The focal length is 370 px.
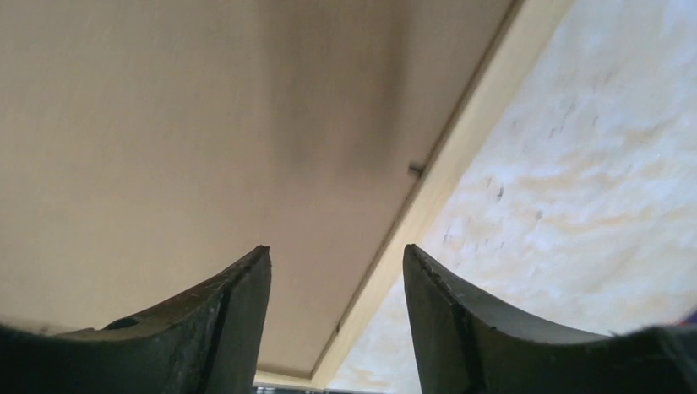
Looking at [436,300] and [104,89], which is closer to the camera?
[436,300]

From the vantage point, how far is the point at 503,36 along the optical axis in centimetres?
14.2

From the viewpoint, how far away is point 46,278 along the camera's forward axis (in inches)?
9.48

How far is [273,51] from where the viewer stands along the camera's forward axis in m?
0.146

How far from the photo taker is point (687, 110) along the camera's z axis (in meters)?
0.162

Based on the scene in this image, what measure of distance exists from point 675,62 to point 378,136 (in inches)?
4.88

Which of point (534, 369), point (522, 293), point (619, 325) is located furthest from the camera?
point (619, 325)

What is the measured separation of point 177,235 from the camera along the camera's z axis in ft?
0.701

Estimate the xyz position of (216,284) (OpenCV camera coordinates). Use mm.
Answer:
(-35, 24, 97)

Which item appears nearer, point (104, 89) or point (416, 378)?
point (104, 89)

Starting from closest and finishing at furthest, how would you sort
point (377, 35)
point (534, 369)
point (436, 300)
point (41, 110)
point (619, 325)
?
1. point (534, 369)
2. point (436, 300)
3. point (377, 35)
4. point (41, 110)
5. point (619, 325)

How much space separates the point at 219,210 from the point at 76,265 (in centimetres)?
11.5

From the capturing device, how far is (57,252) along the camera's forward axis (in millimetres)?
223

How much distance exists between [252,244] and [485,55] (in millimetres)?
158

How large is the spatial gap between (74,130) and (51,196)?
51 millimetres

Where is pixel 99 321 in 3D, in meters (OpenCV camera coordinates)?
(-0.191, 0.096, 0.274)

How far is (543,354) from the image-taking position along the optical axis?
0.046m

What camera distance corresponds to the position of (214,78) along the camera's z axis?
15.3cm

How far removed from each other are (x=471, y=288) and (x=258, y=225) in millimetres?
138

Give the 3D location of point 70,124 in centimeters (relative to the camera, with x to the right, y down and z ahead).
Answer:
(-12.9, -3.4, 16.7)

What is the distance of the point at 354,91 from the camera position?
157mm

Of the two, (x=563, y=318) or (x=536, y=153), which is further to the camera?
(x=563, y=318)

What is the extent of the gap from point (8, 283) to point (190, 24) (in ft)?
0.780
